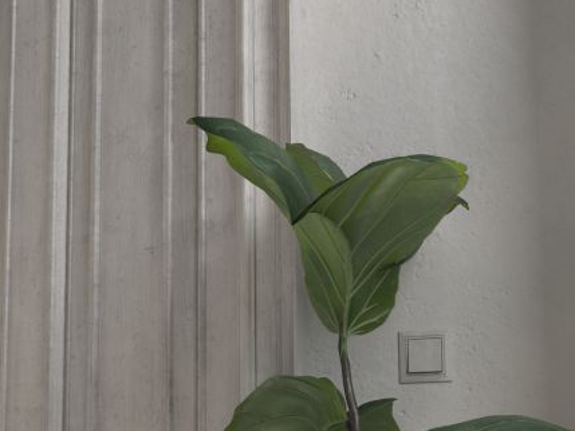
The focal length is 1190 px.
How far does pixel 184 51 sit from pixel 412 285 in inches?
23.9

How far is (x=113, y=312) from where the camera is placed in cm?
210

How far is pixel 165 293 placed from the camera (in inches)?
79.3

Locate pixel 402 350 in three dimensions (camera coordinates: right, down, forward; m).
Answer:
(0.18, 0.20, 1.79)

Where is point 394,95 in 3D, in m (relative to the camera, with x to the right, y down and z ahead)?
(0.17, -0.19, 1.89)

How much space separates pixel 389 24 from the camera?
192cm

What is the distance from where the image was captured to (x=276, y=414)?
1.62 m

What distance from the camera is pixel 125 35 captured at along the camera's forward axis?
2201mm

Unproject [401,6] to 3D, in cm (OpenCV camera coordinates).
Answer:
(18, -33, 192)

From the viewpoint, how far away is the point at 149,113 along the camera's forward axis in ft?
6.98

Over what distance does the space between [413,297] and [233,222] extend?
32 cm

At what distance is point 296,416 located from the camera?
5.21 feet

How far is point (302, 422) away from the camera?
62.6 inches

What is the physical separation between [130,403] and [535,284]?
73cm

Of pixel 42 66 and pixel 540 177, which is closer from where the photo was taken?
pixel 540 177

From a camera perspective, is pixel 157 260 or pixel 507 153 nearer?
pixel 507 153

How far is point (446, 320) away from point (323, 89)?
43cm

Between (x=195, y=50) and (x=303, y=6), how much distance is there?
225 mm

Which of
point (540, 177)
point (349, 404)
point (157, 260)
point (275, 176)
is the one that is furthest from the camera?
point (157, 260)

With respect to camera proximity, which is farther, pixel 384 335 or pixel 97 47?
pixel 97 47

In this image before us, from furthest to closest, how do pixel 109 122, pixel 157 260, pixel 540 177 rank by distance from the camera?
pixel 109 122 → pixel 157 260 → pixel 540 177

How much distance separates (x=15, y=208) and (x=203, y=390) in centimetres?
61

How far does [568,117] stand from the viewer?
1807 mm
